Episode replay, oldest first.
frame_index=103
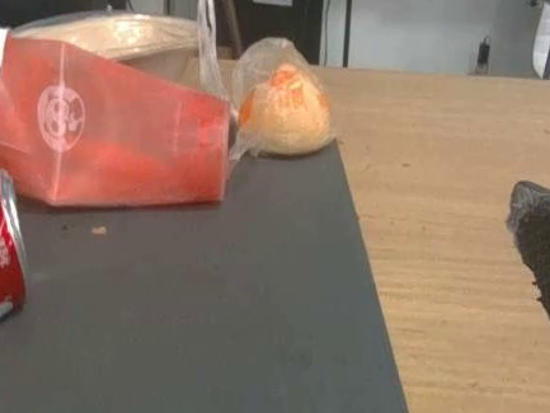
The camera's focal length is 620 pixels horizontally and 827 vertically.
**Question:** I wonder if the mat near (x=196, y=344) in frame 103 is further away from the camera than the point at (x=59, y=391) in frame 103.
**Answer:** Yes

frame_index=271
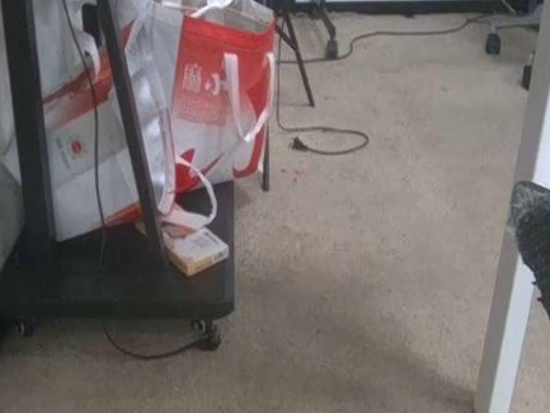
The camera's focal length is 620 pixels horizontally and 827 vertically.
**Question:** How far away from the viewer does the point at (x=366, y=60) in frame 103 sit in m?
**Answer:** 2.871 m

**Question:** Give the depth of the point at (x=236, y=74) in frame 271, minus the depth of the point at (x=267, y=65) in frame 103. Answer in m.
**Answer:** 0.603 m

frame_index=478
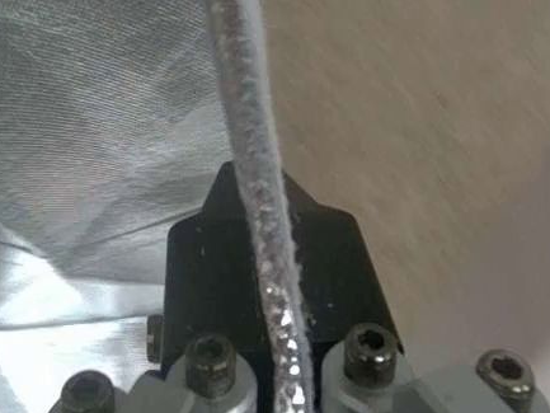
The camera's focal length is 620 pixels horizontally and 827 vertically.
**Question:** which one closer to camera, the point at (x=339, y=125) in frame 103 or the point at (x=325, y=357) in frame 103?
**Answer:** The point at (x=325, y=357) in frame 103

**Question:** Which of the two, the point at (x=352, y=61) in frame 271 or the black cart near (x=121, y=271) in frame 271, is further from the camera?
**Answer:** The point at (x=352, y=61) in frame 271

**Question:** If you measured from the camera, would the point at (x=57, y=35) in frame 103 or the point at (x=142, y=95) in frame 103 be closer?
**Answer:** The point at (x=142, y=95) in frame 103

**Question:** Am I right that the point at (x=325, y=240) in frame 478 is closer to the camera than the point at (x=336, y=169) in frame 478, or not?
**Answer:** Yes

